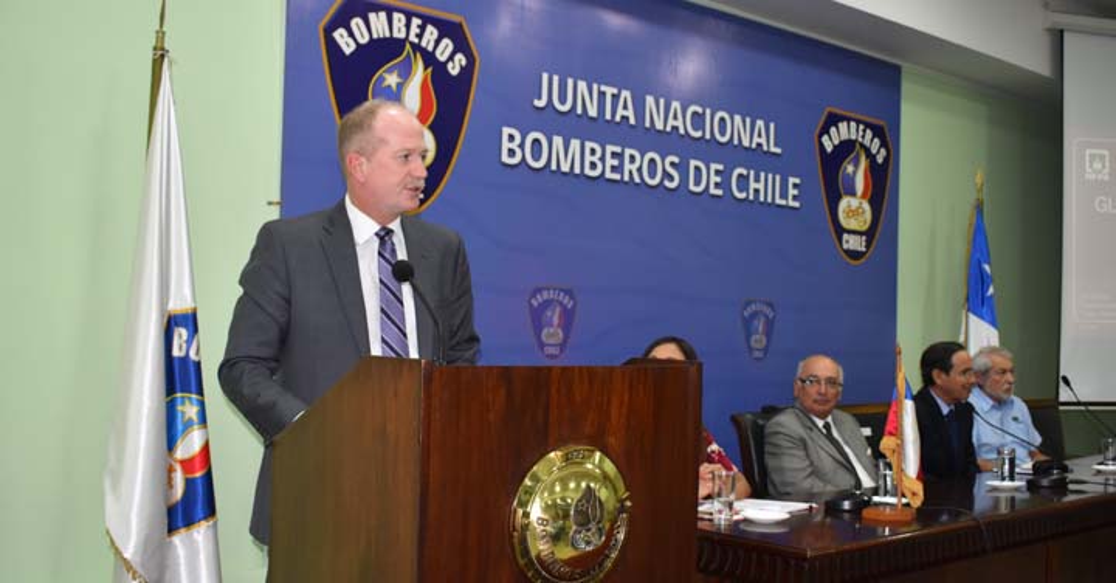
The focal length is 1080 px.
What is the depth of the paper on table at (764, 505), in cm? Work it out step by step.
Edges: (697, 510), (815, 505)
Physical size parallel to the image plane ≈ 33.8 cm
Apparent size = sqrt((815 - 697)^2 + (510 - 505)^2) = 118 px
Depth = focal length * physical size / apparent size = 1080 * 33.8 / 118 = 309.4 cm
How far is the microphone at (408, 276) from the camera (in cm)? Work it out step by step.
Edges: (398, 259), (437, 337)
Physical size parallel to the image plane ≈ 14.5 cm
Apparent size = sqrt((437 - 398)^2 + (337 - 259)^2) = 87 px
Depth = focal length * physical size / apparent size = 1080 * 14.5 / 87 = 180.0 cm
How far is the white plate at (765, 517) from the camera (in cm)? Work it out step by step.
Edges: (739, 513), (790, 517)
Physical size parallel to the image plane ≈ 13.7 cm
Apparent size = sqrt((790 - 739)^2 + (517 - 513)^2) = 51 px
Depth = focal length * physical size / apparent size = 1080 * 13.7 / 51 = 290.1 cm
